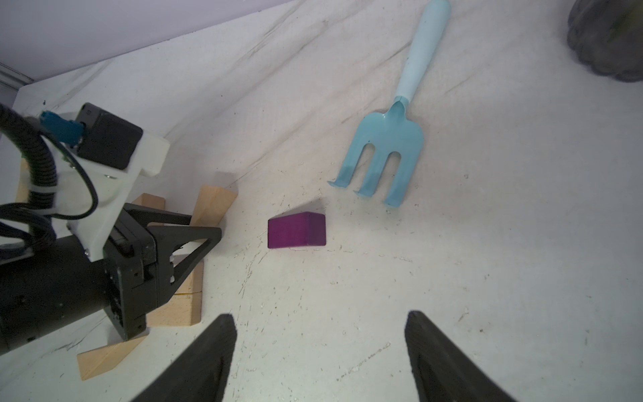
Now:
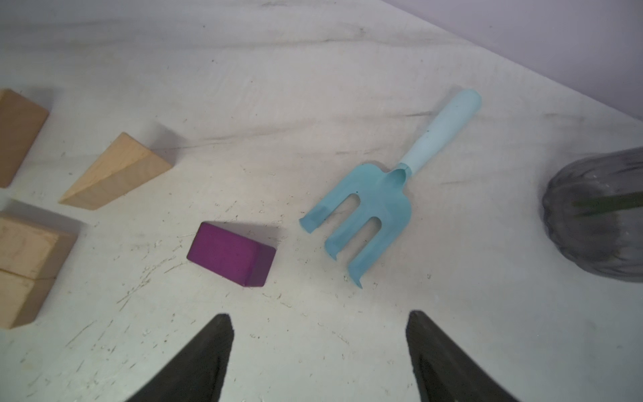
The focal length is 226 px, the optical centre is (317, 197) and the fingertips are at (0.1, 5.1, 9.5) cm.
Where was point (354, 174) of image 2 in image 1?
[361, 129]
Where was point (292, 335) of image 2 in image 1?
[362, 271]
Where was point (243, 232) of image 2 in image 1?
[296, 212]
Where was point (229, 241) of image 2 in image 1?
[288, 221]
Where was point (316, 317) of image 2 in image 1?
[376, 251]
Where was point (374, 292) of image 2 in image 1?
[418, 212]
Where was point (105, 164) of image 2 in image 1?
[199, 208]
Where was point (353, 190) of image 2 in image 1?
[365, 141]
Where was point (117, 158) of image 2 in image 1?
[204, 201]
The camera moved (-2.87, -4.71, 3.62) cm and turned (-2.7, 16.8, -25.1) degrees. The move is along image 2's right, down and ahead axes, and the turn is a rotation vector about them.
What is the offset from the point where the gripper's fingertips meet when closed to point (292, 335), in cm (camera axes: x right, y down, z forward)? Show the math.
In image 1: (362, 271)
Lens distortion: small
Corrected for the turn = (362, 271) rotated by (2.7, -16.8, 25.1) degrees = (264, 258)
Disparity in y = 258 − 335 = -77 px
Pixels from centre = 258 − 197 = 61 px
Depth = (focal length × move down − pixels from centre × move ahead) ÷ disparity = (226 × (-4.71) − 61 × 3.62) ÷ (-77) = (-1064.46 − 220.82) ÷ (-77) = -1285.28 ÷ (-77) = 16.7 cm
Right of the camera ≈ -1.9 cm
Down from the camera ≈ 9.5 cm
From the fingertips = (right, down, depth) − fingertips = (-1.9, 9.5, 16.7) − (0.1, 5.1, 9.5) = (-2.0, 4.4, 7.2) cm
Would closing now pinch that exact spot? no
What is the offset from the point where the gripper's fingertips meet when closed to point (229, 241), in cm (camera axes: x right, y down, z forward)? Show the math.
In image 1: (288, 221)
Lens distortion: small
Corrected for the turn = (288, 221) rotated by (2.7, -16.8, 25.1) degrees = (212, 181)
Disparity in y = 181 − 241 = -60 px
Pixels from centre = 181 − 197 = -16 px
Depth = (focal length × move down − pixels from centre × move ahead) ÷ disparity = (226 × (-4.71) − (-16) × 3.62) ÷ (-60) = (-1064.46 − (-57.92)) ÷ (-60) = -1006.54 ÷ (-60) = 16.8 cm
Right of the camera ≈ -6.5 cm
Down from the camera ≈ 3.0 cm
From the fingertips = (right, down, depth) − fingertips = (-6.5, 3.0, 16.8) − (0.1, 5.1, 9.5) = (-6.6, -2.1, 7.3) cm
Would closing now pinch that exact spot? no
